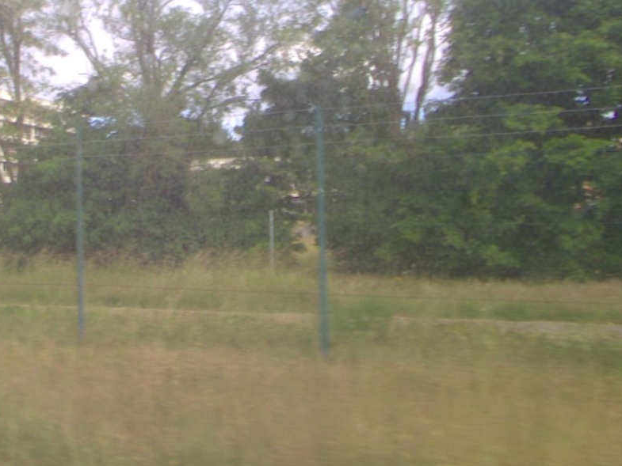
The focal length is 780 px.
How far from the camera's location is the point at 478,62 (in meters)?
18.2

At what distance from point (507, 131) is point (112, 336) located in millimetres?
13131

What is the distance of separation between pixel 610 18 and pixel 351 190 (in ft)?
21.9

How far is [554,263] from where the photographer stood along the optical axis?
18.4 meters

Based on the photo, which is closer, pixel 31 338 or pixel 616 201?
pixel 31 338

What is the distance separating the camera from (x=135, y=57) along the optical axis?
26.0 metres

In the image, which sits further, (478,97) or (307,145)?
(307,145)

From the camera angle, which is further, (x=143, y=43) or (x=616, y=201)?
(x=143, y=43)

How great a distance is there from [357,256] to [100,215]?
7117 mm

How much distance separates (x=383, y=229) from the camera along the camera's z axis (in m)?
20.4

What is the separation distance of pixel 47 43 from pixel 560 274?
15.2m

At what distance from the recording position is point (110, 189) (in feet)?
76.6

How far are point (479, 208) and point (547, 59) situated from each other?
435 cm

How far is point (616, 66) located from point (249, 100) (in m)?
11.3

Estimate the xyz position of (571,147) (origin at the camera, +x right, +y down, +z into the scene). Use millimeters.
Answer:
(5322, -1742, 17658)

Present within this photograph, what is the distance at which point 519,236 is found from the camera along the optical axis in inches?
790

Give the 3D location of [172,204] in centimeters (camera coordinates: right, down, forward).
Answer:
(-426, -85, 2361)

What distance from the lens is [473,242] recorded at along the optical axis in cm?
1918

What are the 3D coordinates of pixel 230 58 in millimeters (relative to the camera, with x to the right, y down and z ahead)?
(-2597, -5416, 24882)

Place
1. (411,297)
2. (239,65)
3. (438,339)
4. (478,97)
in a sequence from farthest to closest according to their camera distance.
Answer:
(239,65), (478,97), (411,297), (438,339)

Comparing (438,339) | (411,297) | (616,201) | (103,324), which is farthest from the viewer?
(616,201)

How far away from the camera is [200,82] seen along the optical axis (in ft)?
75.4

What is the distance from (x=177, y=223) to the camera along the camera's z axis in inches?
880
